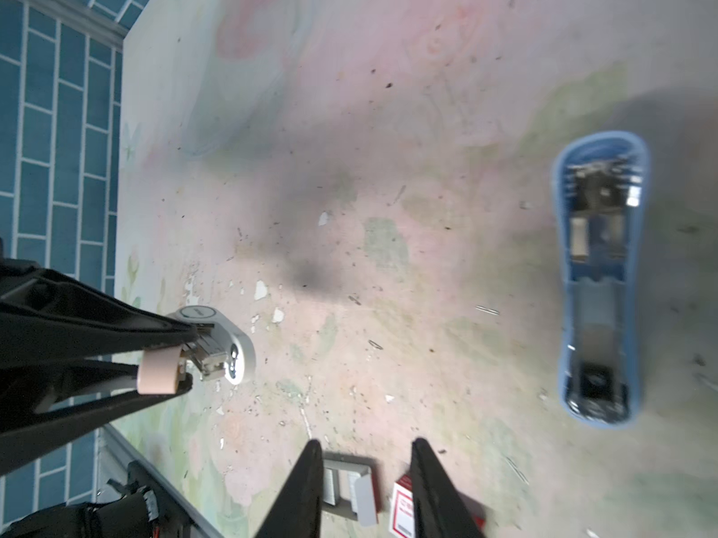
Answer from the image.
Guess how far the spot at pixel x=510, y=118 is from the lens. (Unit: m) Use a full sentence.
Along the camera's viewing axis, the spot at pixel x=510, y=118 is 0.165 m out.

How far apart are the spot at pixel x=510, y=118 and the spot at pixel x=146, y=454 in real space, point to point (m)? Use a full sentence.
As the crow flies, the spot at pixel x=510, y=118 to the spot at pixel x=146, y=454 is 0.607 m.

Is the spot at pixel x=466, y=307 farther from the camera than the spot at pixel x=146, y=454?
no

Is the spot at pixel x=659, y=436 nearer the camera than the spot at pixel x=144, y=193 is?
yes

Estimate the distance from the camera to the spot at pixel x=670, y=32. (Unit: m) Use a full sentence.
The spot at pixel x=670, y=32 has a depth from the camera of 0.129 m.

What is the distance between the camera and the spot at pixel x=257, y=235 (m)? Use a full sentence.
Measured from the camera, the spot at pixel x=257, y=235 is 0.304 m away.

